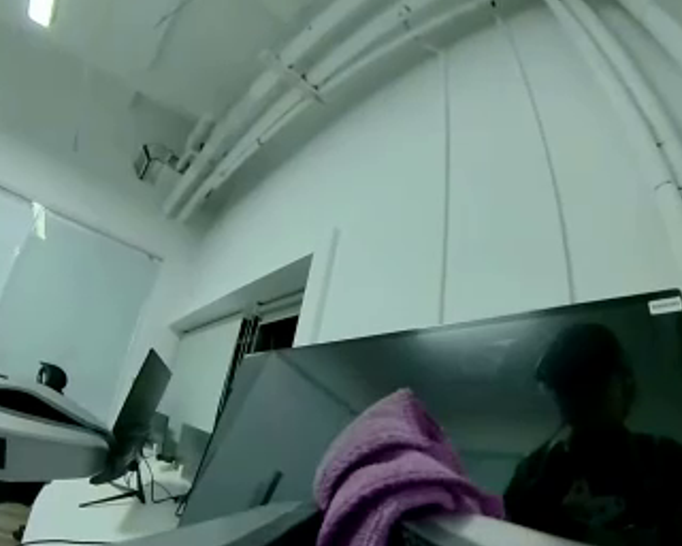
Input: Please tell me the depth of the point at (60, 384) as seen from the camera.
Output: 168 cm
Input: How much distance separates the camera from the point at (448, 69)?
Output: 133 cm
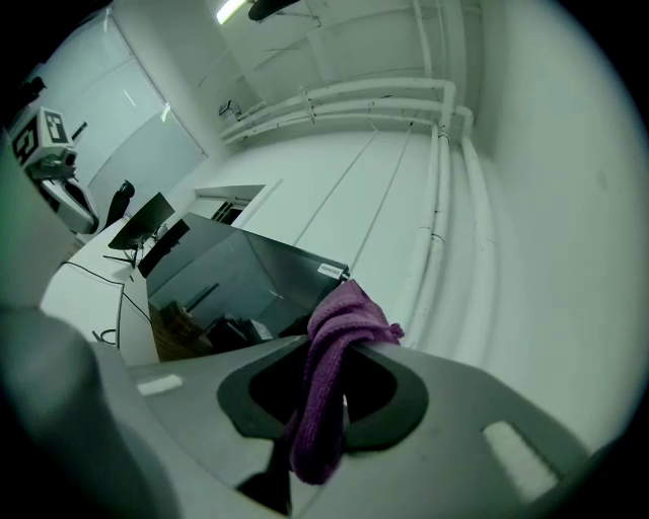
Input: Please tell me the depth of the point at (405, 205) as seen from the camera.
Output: 66 cm
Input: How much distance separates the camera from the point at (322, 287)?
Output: 13 cm
